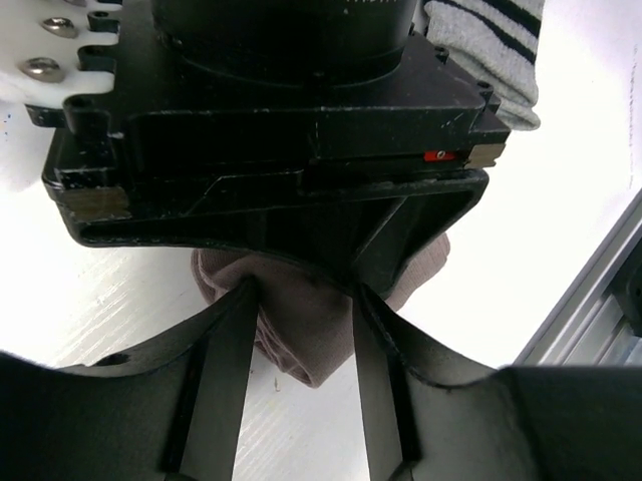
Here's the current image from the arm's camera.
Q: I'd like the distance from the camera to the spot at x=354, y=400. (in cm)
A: I'd estimate 19.6 cm.
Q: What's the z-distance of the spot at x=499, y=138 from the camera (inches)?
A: Somewhere near 3.4 in.
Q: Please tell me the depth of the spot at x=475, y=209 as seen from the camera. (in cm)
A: 22.2 cm from the camera.
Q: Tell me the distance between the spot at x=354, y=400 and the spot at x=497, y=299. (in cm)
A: Roughly 10.6 cm.
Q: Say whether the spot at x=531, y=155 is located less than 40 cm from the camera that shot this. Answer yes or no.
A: Yes.
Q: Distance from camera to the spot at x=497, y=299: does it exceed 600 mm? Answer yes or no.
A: No.
